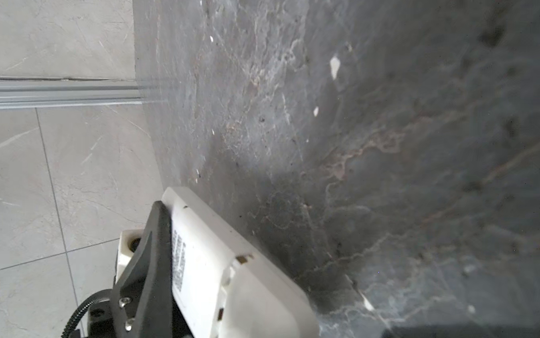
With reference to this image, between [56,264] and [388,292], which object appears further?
[56,264]

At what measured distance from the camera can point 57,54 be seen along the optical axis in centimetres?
50.7

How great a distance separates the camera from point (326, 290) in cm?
11.2

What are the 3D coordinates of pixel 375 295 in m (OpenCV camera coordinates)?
(0.037, 0.041, 0.087)

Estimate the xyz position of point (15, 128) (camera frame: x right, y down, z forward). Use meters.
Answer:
(-0.464, -0.067, 0.533)

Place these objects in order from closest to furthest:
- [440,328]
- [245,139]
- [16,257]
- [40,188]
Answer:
1. [440,328]
2. [245,139]
3. [16,257]
4. [40,188]

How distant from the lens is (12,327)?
44.3 centimetres

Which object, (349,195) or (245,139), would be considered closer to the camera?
(349,195)

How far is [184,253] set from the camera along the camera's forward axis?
13.9 cm

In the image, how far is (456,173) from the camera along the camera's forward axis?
61mm

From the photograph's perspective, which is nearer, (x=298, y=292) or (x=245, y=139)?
(x=298, y=292)

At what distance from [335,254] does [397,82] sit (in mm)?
63

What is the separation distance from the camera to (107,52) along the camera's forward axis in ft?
1.737

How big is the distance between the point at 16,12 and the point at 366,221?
1.823 ft

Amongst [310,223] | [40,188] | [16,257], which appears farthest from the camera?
[40,188]

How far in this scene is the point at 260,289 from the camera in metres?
0.094

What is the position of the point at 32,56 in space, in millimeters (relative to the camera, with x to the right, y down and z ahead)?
(-396, -174, 497)

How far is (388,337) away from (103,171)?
24.17 inches

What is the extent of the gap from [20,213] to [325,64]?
616mm

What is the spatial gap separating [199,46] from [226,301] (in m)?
0.168

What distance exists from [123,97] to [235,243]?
59.8cm

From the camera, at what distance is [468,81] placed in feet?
0.187

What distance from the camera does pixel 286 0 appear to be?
4.27 inches
